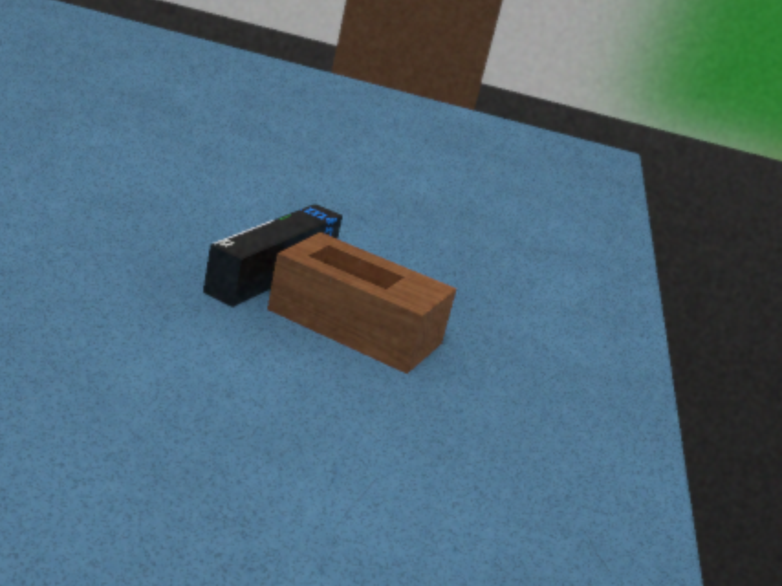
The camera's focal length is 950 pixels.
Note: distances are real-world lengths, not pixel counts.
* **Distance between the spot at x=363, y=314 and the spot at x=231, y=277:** 6 centimetres
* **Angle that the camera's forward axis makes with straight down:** 65°
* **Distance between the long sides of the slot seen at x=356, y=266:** 2 centimetres
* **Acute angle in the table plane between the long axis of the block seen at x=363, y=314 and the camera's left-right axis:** 27°
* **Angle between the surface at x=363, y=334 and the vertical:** 0°
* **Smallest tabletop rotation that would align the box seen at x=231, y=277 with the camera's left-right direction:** 61°
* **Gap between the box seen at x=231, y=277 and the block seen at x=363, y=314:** 1 centimetre
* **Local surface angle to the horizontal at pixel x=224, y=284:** 90°
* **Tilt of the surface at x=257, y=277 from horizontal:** 90°
